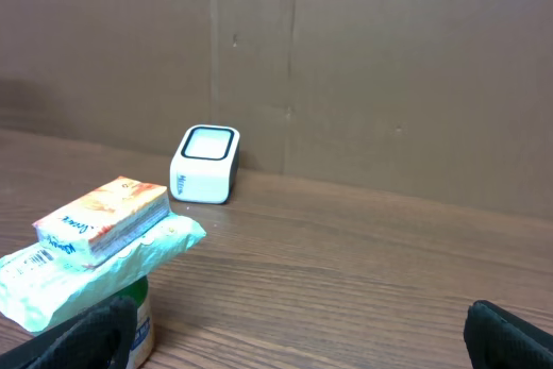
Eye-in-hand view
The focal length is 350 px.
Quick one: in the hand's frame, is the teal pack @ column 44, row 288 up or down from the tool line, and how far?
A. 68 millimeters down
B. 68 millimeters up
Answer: A. 68 millimeters down
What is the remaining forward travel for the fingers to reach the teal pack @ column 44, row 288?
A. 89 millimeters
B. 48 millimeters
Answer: A. 89 millimeters
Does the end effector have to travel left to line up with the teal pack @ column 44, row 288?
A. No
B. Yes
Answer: B. Yes
